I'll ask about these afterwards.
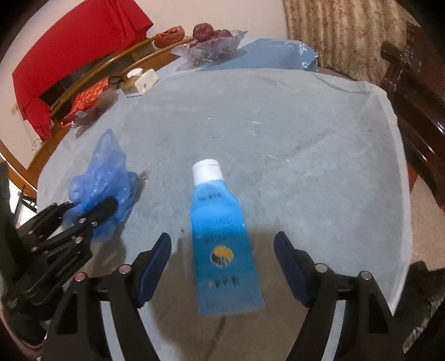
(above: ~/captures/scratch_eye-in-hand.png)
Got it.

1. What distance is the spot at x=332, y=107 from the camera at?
Around 7.3 inches.
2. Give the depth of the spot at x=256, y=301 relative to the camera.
4.0 inches from the camera.
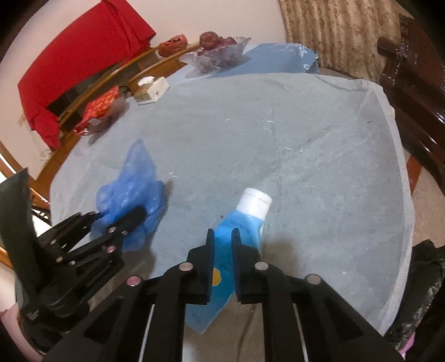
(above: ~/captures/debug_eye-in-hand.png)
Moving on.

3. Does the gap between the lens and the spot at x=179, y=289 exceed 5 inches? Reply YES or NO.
NO.
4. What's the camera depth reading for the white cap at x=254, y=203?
The depth is 5.5 inches.
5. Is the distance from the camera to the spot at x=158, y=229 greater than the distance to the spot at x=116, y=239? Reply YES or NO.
YES.
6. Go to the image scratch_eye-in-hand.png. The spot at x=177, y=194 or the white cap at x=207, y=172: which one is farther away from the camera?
I'd go with the spot at x=177, y=194.
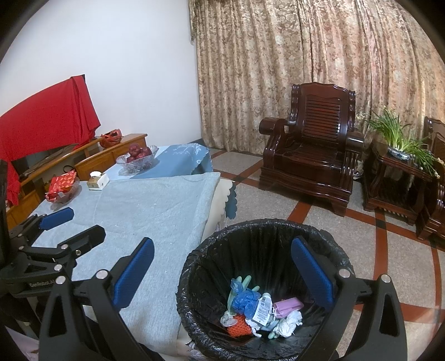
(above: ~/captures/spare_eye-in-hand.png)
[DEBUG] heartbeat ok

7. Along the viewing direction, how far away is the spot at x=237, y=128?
About 93.0 inches from the camera.
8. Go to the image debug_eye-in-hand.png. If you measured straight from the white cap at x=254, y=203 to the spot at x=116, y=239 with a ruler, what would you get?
Best guess: 4.8 inches.
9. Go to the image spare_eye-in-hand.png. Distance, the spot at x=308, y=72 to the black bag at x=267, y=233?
73.2 inches or so.
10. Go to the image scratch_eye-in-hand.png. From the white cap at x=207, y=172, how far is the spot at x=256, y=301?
It comes to 4.4 inches.
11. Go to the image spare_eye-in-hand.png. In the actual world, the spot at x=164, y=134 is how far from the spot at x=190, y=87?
The distance is about 35.7 inches.
